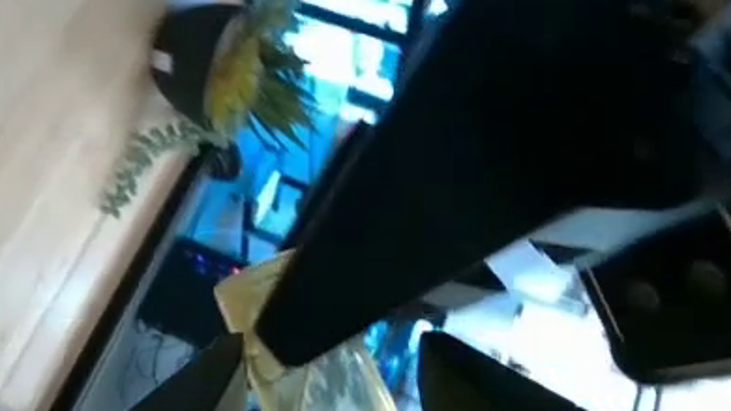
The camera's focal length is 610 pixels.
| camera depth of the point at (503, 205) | 0.104 meters. |
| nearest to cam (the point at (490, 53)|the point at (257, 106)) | The point at (490, 53). |
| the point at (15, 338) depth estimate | 0.412 meters. |
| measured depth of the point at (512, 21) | 0.106 meters. |
